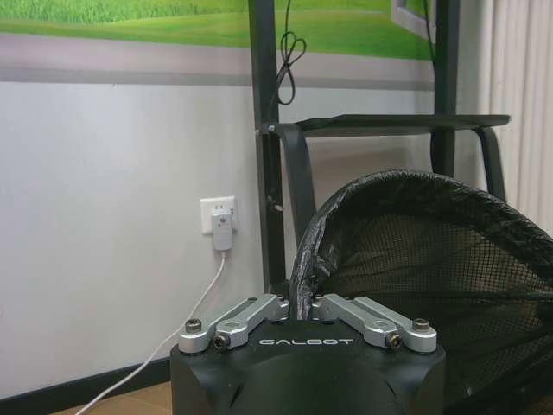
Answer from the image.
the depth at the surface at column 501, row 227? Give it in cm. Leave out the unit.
26.0

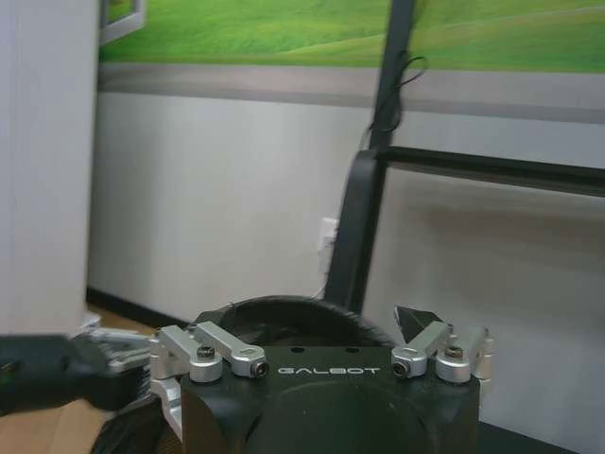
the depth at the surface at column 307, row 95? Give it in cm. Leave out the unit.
85.5

